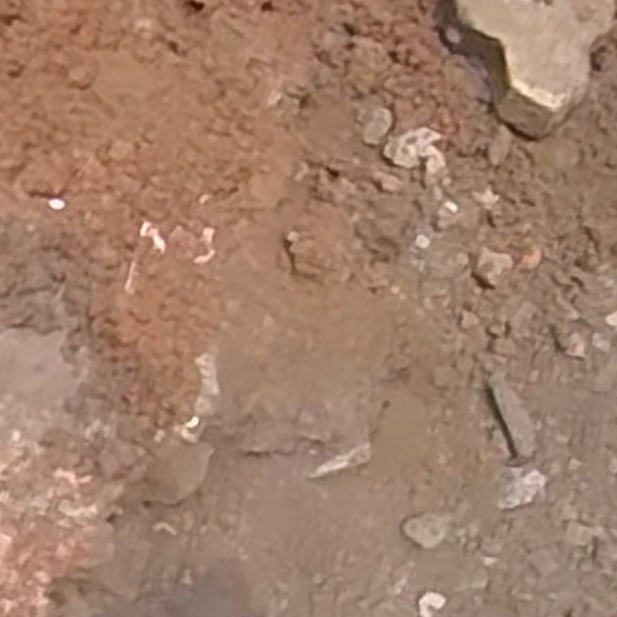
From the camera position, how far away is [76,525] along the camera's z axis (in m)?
0.795

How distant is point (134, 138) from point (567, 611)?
587 millimetres

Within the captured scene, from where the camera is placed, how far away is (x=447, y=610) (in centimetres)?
95.9

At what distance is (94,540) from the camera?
0.795 meters

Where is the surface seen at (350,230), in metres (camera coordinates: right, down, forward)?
(0.041, -0.074, 1.047)

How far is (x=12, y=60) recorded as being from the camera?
3.295 ft

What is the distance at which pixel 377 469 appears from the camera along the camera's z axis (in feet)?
3.269

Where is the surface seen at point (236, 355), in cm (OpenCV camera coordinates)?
(-6.1, 4.1, 90.9)

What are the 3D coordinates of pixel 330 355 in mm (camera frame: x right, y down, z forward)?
(19, 42, 952)

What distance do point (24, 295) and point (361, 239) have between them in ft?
1.060

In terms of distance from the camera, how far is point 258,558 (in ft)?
3.052

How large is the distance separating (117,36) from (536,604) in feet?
2.298

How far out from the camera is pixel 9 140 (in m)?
0.960

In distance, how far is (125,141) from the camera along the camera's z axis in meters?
0.983

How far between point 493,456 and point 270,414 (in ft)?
0.782

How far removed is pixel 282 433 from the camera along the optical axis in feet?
3.053

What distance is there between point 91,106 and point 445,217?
35.5cm

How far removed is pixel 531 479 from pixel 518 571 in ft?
0.293
